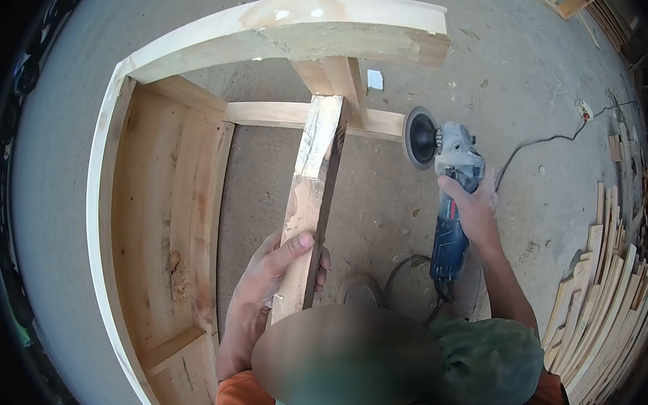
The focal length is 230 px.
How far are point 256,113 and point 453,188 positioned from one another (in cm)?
37.4

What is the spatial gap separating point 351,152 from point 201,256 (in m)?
0.424

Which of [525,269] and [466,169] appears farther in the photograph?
[525,269]

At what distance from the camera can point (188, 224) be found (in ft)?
1.542

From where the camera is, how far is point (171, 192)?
406 millimetres

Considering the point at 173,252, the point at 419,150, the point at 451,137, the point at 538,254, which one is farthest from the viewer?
the point at 538,254

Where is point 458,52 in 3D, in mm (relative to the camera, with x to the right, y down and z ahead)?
(411, -468, 498)

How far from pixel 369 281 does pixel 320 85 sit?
407 millimetres

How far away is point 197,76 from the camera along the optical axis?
1.587 ft

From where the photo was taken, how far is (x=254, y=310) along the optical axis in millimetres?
252

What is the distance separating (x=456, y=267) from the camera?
308 millimetres

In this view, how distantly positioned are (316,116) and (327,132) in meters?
0.022

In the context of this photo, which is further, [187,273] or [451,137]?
[187,273]

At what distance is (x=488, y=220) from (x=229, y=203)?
0.511 meters

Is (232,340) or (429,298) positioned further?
(429,298)

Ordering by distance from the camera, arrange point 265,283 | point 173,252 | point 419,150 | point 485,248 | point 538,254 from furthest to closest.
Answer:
point 538,254 > point 173,252 > point 419,150 > point 485,248 > point 265,283

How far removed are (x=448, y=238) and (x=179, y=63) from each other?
0.426 meters

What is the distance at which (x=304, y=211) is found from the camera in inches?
9.70

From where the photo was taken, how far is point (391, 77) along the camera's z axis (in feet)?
1.573

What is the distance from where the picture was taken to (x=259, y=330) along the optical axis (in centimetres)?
27.5

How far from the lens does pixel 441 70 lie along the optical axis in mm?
478

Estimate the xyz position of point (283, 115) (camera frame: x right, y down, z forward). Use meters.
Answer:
(-0.076, -0.159, 0.395)

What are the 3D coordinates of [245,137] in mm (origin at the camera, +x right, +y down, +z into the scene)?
(-184, -149, 490)
